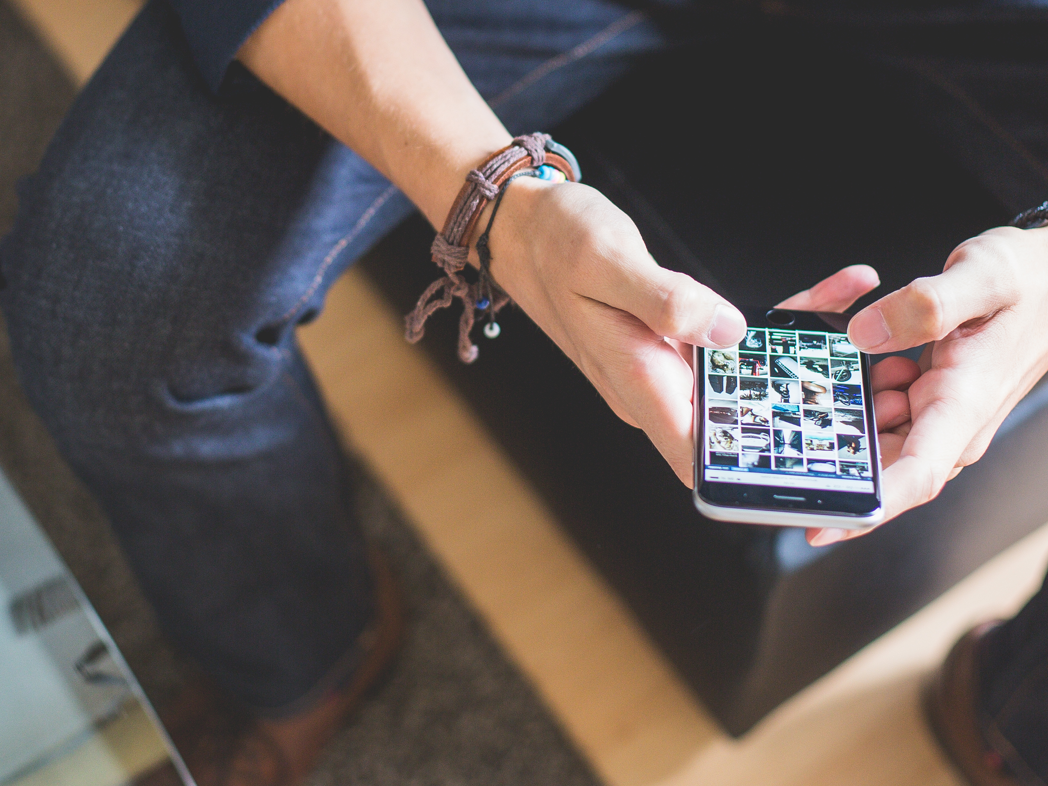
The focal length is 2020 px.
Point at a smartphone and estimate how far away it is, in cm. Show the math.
Pixel: (787, 425)
Edges: (776, 309), (798, 526)
Size in the image = √((798 - 776)² + (526 - 309)²) = 218 px
Real size ≈ 8.1 cm
Distance from the camera = focal length · real size / size in the image = 2020 · 8.1 / 218 = 75.1 cm
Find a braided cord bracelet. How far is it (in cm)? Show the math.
Pixel: (462, 225)
Edges: (419, 340), (534, 132)
Size in the image = √((534 - 419)² + (340 - 132)²) = 238 px
Real size ≈ 9.6 cm
Distance from the camera = focal length · real size / size in the image = 2020 · 9.6 / 238 = 81.5 cm
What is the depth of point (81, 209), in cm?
88.8
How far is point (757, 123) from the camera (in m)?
0.96
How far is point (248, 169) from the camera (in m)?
0.89
